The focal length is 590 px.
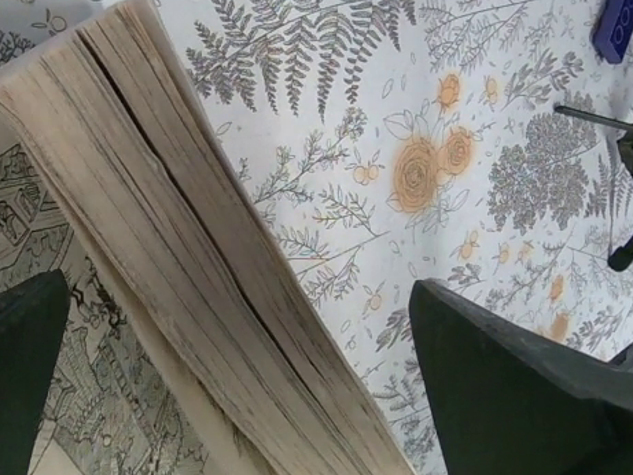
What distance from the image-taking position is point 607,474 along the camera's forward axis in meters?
0.075

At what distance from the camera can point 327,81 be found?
29.5 centimetres

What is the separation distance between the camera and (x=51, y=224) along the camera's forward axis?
5.83 inches

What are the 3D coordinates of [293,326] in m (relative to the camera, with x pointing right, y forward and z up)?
(-0.006, 0.131, -0.019)

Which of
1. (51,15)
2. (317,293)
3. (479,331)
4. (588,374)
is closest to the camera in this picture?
(588,374)

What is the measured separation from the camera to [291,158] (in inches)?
11.33

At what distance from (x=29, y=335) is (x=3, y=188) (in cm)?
3.9

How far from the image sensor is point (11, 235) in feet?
0.459

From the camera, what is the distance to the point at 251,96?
265 millimetres

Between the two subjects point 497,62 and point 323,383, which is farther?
point 497,62

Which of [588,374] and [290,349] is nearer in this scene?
[588,374]

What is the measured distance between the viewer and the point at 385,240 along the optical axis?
13.64 inches

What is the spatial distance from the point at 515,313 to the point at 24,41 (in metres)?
0.389

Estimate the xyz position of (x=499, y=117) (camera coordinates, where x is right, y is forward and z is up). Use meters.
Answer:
(0.119, 0.404, 0.080)

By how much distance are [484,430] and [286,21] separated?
214 mm

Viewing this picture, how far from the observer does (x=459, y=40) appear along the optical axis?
361 mm

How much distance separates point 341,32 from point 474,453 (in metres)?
0.231

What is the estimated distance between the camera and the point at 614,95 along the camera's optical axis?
51.4 centimetres

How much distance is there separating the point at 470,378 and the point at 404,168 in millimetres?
241

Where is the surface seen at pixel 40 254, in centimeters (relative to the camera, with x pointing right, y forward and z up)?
(-7.2, 14.7, -0.5)

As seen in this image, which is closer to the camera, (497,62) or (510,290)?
(497,62)

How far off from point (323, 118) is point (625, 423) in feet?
0.791

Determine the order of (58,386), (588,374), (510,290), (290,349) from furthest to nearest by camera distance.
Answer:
1. (510,290)
2. (58,386)
3. (290,349)
4. (588,374)
